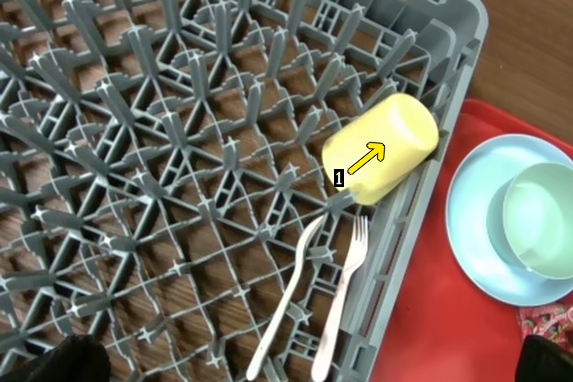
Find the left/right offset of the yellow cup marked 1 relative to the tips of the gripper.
5.6 centimetres to the right.
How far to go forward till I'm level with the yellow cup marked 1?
~26.8 centimetres.
